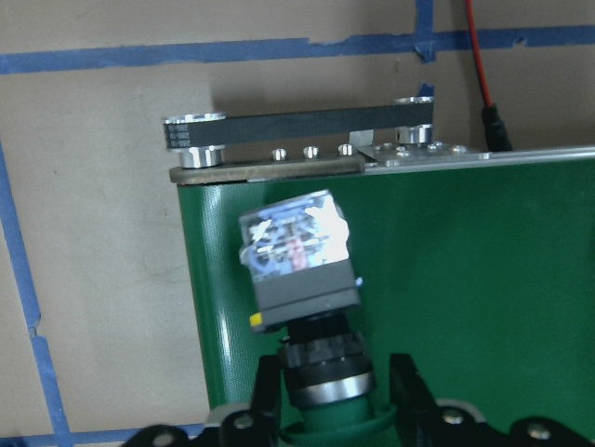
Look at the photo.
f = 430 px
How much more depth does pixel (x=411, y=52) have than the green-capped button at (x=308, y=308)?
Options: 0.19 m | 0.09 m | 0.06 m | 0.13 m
0.09 m
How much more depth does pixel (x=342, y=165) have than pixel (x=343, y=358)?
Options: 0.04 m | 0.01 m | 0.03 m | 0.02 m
0.04 m
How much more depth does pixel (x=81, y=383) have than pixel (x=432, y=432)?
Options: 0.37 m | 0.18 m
0.18 m
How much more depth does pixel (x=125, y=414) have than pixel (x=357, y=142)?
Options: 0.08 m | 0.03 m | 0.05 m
0.08 m
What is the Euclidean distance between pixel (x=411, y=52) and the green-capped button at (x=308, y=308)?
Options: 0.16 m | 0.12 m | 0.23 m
0.16 m
